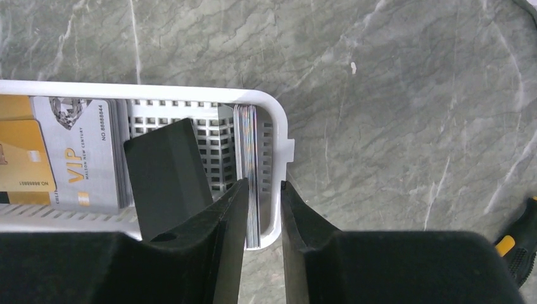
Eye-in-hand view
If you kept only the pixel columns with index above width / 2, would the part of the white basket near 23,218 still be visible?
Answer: no
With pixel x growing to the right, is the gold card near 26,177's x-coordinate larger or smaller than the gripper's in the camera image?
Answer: smaller
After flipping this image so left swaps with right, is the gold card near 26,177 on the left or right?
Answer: right
